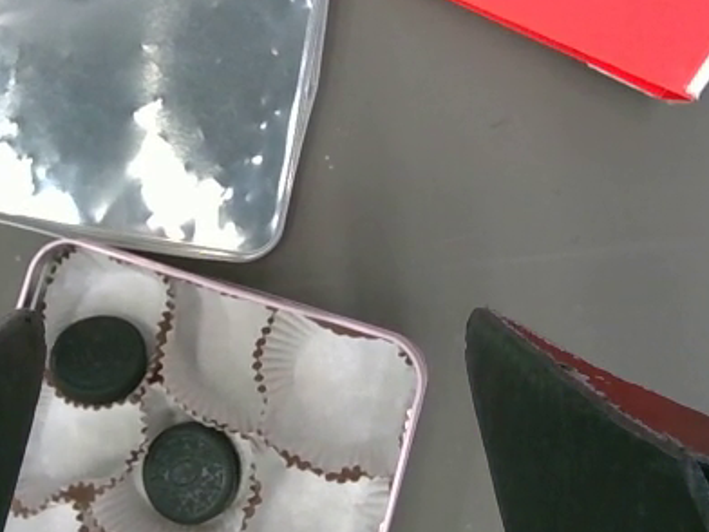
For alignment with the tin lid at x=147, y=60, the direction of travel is left.
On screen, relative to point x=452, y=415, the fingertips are higher.
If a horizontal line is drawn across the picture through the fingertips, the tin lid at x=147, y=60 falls above it.
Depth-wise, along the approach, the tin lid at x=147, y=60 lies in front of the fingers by 8.6 in.
